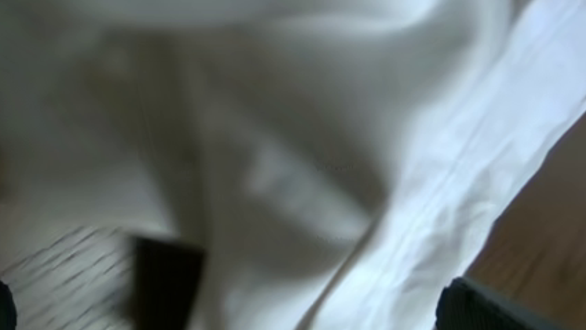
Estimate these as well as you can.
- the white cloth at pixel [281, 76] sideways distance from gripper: Right by 1.7 cm.
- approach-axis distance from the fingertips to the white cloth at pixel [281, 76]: 5.9 cm.
